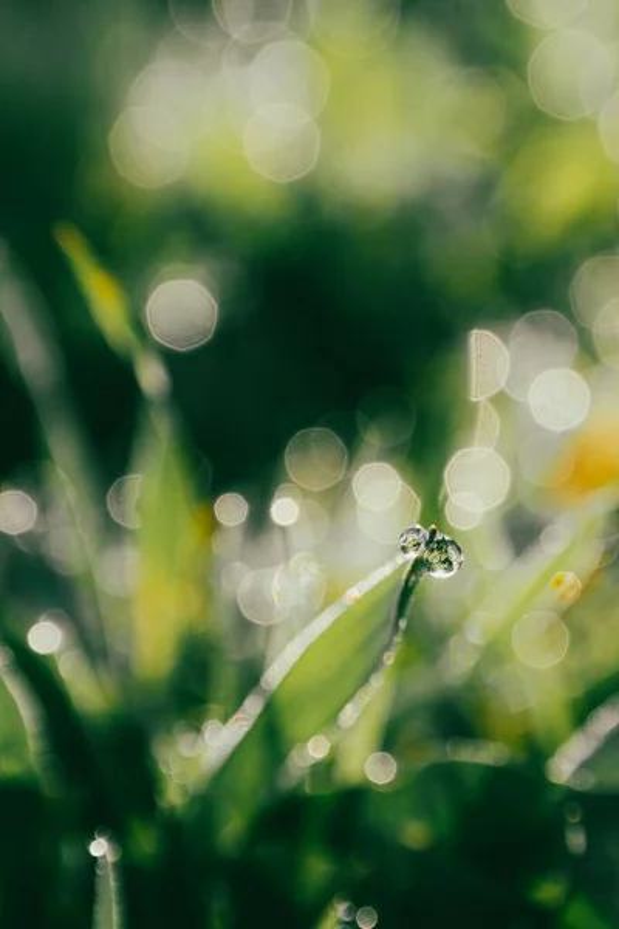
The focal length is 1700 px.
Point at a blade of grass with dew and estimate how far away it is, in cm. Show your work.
Pixel: (300, 695)
Edges: (214, 810), (403, 559)
Size in pixels = √((403 - 214)² + (810 - 559)²) = 314 px
Physical size ≈ 2.1 cm
Depth = focal length · physical size / size in pixels = 1700 · 2.1 / 314 = 11.4 cm
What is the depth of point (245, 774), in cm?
11.5
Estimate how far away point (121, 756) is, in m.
0.119
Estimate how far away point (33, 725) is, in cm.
11.8
